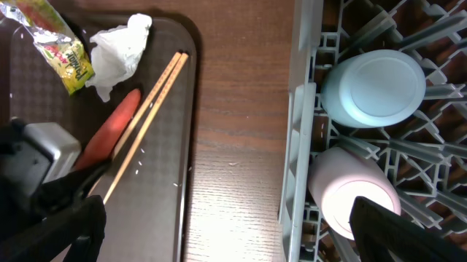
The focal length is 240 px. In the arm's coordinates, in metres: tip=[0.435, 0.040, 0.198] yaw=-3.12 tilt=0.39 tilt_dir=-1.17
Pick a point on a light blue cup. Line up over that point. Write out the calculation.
Light blue cup: at (375, 84)
Where the gripper would land: (257, 147)
Offset right in the picture ≈ 0.090 m
Offset up in the picture ≈ 0.063 m
Picture right, in the arm's axes = (cos(yaw), sin(yaw)) = (cos(-3.12), sin(-3.12)) = (-1.000, -0.022)
Picture up, in the arm's axes = (-sin(yaw), cos(yaw)) = (0.022, -1.000)
Move = offset right × picture right + offset up × picture up = 0.090 × (-1.000, -0.022) + 0.063 × (0.022, -1.000) = (-0.089, -0.065) m
Goal = tip + move = (0.435, 0.040) + (-0.089, -0.065) = (0.346, -0.025) m
Distance to move = √((-0.089)² + (-0.065)²) = 0.110 m
Lined up to begin with (within 0.02 m)? 0.110 ≥ 0.02, so no
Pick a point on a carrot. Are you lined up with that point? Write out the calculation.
Carrot: at (99, 148)
Where the gripper would land: (257, 147)
Offset right in the picture ≈ -0.197 m
Offset up in the picture ≈ -0.003 m
Picture right, in the arm's axes = (cos(yaw), sin(yaw)) = (cos(-3.12), sin(-3.12)) = (-1.000, -0.022)
Picture up, in the arm's axes = (-sin(yaw), cos(yaw)) = (0.022, -1.000)
Move = offset right × picture right + offset up × picture up = -0.197 × (-1.000, -0.022) + (-0.003) × (0.022, -1.000) = (0.197, 0.007) m
Goal = tip + move = (0.435, 0.040) + (0.197, 0.007) = (0.632, 0.047) m
Distance to move = √(0.197² + 0.007²) = 0.197 m
Lined up (within 0.02 m)? 0.197 ≥ 0.02, so no
